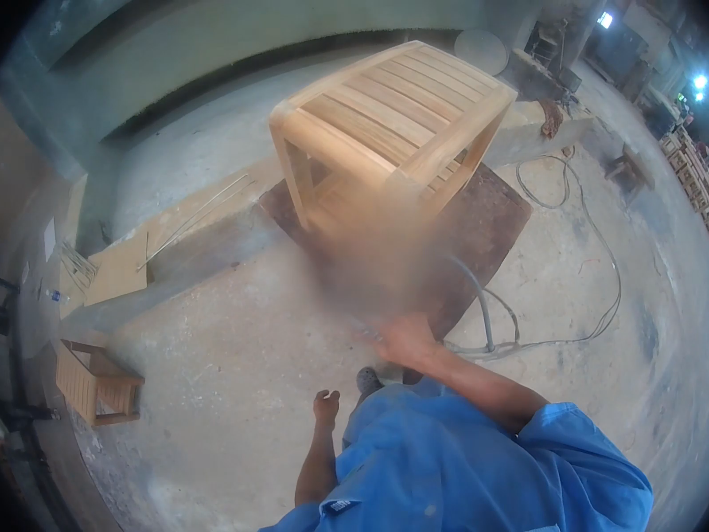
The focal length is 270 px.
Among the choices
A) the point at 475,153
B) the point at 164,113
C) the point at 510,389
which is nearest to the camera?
the point at 510,389

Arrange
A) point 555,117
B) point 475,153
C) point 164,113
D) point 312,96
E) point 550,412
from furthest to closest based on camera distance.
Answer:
point 164,113 > point 555,117 > point 475,153 > point 312,96 > point 550,412

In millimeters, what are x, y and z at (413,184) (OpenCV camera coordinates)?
(80, -112, 354)

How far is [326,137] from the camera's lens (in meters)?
0.386

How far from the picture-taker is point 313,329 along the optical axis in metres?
1.373

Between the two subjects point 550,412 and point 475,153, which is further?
point 475,153

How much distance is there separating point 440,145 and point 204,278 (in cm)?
147.2

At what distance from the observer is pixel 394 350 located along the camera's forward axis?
0.389 meters

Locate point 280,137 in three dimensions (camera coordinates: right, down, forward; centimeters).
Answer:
(-13.8, -23.4, 44.4)

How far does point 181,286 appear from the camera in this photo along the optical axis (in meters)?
1.357

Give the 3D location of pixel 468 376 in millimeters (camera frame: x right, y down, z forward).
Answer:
(169, 165, 358)

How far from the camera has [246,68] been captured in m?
1.774

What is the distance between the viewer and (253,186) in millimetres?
1059

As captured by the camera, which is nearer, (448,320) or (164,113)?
(448,320)

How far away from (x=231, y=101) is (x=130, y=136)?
1.012 meters

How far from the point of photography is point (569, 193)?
5.718 feet

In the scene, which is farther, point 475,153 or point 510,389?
point 475,153

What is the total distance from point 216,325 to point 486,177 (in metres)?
1.519

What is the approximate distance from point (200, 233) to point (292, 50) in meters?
1.900

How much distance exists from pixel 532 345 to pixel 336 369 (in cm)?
116.6

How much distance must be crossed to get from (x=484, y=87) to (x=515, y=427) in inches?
26.39

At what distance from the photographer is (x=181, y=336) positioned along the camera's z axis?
4.476 ft

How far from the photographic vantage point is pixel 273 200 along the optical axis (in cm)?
86.0
